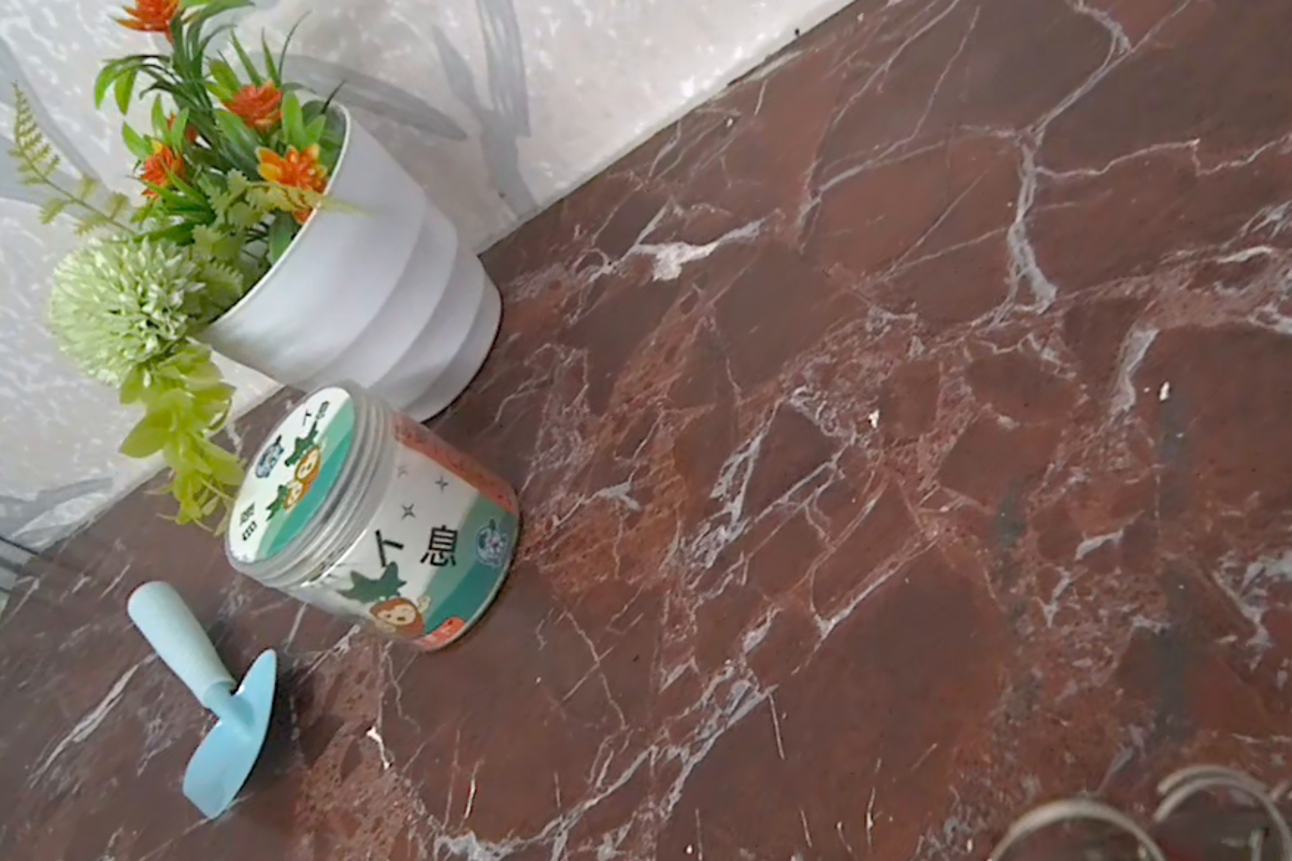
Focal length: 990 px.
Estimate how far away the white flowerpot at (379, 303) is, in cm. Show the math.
Physical span ~ 10.8 cm
Opposite edges: (291, 242), (475, 369)
Apparent span = sqrt((475 - 291)**2 + (369 - 242)**2) = 224 px
Depth = focal length * physical span / apparent span = 990 * 10.8 / 224 = 47.7 cm
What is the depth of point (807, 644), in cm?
33.2
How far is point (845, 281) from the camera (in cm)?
40.4
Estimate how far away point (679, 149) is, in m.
0.523
